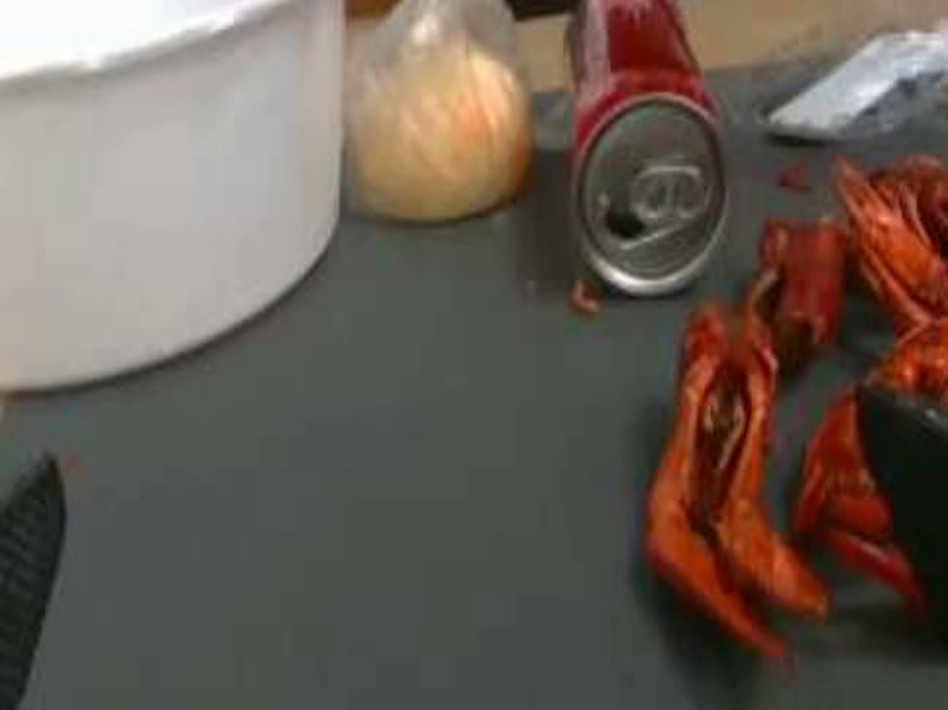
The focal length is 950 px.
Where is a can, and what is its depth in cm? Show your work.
Location: (646, 146)
Edge pixels: (573, 135), (720, 129)
Size in the image = sqrt((720 - 573)^2 + (135 - 129)^2) = 147 px
Physical size: about 4.7 cm
Depth = focal length * physical size / size in the image = 950 * 4.7 / 147 = 30.4 cm
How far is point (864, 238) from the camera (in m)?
0.271
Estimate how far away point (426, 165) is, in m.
0.384
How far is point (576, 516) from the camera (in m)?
0.250
